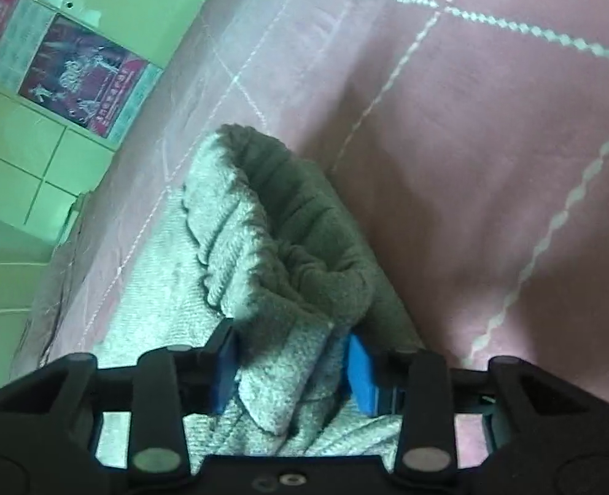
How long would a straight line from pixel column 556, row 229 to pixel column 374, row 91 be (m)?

0.157 m

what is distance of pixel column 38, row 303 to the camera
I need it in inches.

49.5 in

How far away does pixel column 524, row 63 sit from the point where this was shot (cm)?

16.0 cm

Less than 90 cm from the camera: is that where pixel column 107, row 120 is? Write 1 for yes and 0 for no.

0

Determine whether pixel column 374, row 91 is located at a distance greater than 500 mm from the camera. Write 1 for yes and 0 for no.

0

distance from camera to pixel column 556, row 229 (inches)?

5.0 in

